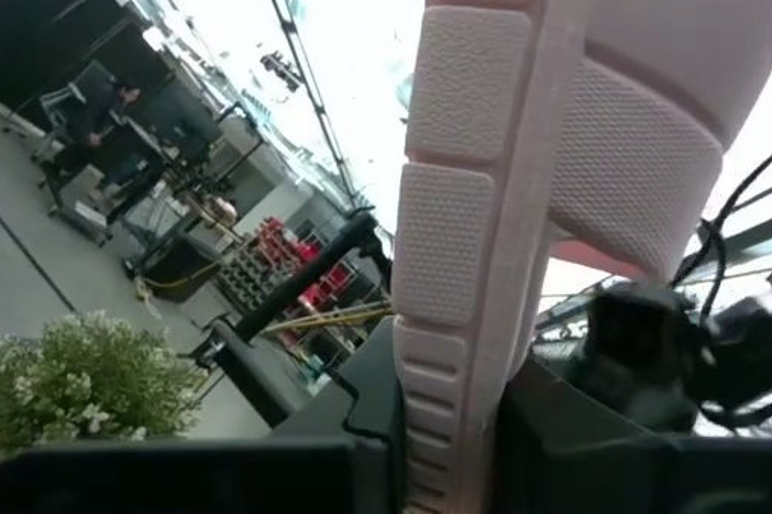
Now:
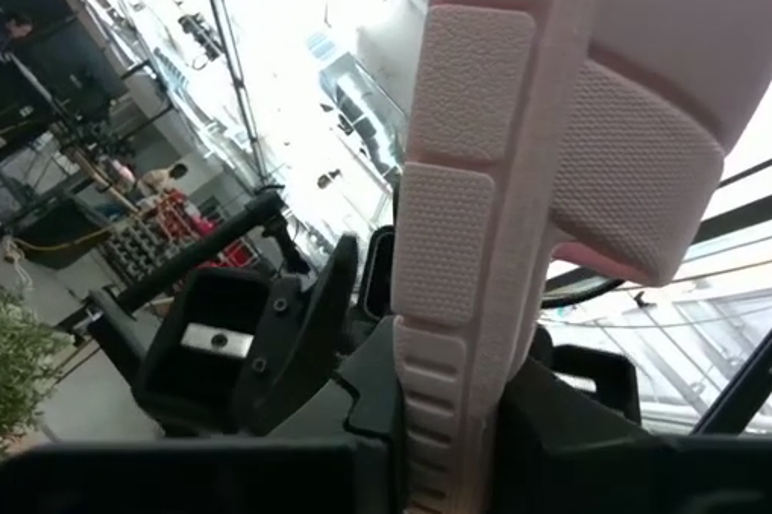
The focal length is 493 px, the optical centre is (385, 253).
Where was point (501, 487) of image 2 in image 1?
on the gripper
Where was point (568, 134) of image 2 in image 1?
moved
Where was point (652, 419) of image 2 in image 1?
out of view
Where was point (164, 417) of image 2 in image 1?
hidden
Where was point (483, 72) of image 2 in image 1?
moved
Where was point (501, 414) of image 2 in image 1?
on the gripper
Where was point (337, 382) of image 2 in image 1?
on the gripper
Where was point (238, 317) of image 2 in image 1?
hidden
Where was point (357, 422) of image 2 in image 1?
on the gripper
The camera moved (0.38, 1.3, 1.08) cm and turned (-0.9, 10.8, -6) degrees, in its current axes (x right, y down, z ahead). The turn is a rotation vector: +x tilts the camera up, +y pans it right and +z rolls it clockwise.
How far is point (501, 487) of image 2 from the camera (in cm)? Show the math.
In image 1: it moves with the camera, so can't triangulate
Estimated depth ≈ 7.4 cm
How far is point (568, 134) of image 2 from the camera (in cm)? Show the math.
In image 1: it moved, so can't triangulate
Estimated depth ≈ 6.7 cm
